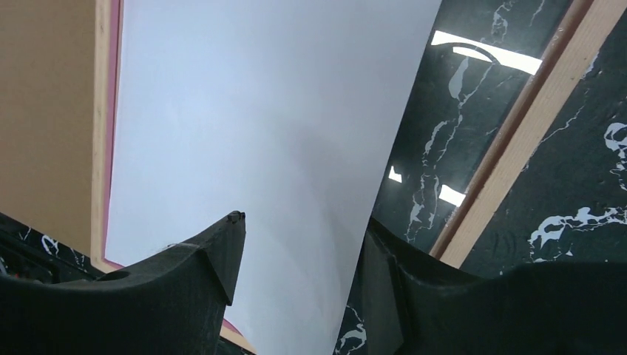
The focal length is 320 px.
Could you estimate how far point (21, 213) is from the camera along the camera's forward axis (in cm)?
39.3

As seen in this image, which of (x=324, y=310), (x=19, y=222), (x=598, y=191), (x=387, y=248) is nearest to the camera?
(x=387, y=248)

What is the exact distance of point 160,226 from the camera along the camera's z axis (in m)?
0.333

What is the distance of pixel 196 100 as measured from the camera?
273mm

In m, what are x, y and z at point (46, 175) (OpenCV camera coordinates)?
(-0.300, -0.006, 0.356)

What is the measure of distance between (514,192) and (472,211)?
0.031m

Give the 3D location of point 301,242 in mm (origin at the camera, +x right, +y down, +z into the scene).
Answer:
(-12, 56, 289)

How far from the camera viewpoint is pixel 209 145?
11.18 inches

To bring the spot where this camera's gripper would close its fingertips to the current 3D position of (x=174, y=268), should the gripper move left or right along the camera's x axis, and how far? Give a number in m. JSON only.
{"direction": "left", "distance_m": 0.027}

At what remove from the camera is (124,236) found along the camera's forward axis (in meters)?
0.347

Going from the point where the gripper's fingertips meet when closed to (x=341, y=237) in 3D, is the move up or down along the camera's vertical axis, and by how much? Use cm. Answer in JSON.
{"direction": "down", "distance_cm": 3.1}

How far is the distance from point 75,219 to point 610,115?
1.622ft

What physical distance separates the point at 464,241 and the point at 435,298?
0.688ft

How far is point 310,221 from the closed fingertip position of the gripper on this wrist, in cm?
13.2

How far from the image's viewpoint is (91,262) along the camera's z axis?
14.14 inches

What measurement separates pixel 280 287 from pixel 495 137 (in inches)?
8.93

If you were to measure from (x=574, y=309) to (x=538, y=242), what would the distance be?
244 millimetres

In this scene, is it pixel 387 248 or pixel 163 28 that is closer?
pixel 387 248

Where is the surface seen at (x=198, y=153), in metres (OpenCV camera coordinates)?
(-0.105, -0.025, 0.290)

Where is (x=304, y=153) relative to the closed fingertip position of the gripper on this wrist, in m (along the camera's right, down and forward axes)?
(0.000, -0.040, 0.111)

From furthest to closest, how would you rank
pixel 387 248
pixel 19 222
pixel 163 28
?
pixel 19 222, pixel 163 28, pixel 387 248

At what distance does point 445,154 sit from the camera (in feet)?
0.751

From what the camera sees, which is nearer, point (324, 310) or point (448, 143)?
point (448, 143)

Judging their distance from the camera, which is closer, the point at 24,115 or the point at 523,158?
the point at 523,158

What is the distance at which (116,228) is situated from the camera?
0.346 m

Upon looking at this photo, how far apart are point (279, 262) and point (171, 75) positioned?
193mm

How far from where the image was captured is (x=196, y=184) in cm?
30.2
